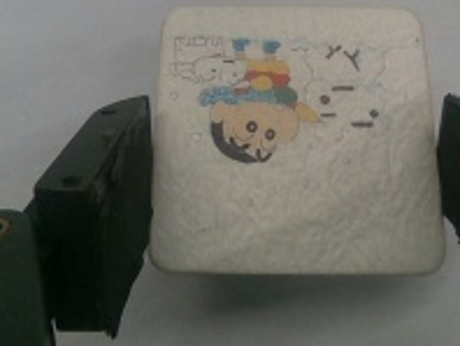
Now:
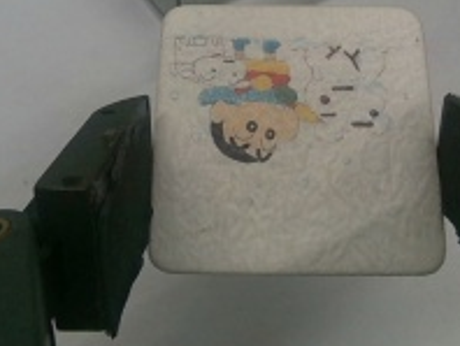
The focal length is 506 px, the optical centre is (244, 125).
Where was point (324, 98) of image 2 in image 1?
moved
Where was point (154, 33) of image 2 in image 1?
out of view
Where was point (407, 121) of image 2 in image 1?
moved
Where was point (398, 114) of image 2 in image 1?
moved
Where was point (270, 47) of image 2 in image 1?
moved
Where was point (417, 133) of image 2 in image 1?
moved
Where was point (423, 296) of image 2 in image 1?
out of view
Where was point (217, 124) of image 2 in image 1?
moved
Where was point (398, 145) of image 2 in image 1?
moved
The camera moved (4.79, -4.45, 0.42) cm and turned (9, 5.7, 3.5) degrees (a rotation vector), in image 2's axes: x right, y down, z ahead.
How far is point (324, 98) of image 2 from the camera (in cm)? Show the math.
Match in image 1: it moved, so can't triangulate
Depth ~ 9.3 cm
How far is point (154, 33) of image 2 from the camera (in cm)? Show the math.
Match in image 1: out of view, so can't triangulate
Depth ~ 19.8 cm
